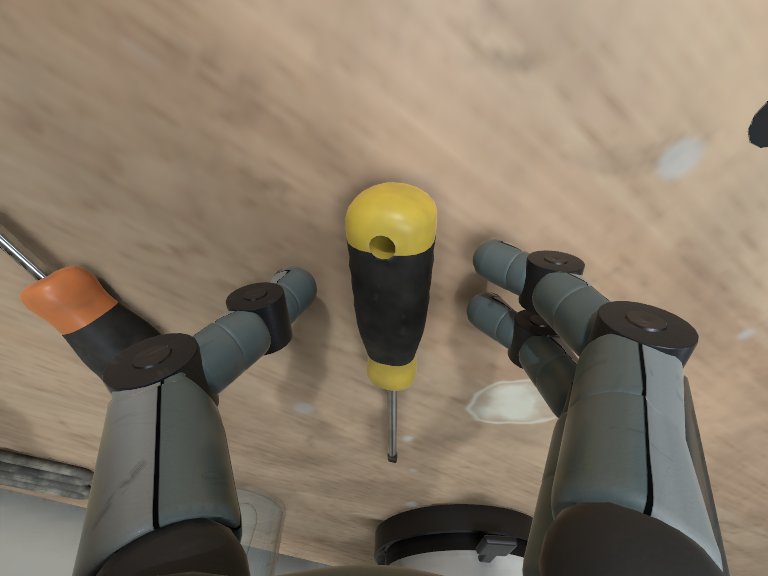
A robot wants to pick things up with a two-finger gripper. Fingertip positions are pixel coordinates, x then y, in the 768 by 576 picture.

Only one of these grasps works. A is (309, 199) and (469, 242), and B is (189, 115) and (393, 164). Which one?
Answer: A

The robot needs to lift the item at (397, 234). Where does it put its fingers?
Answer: [[333, 290], [448, 292]]

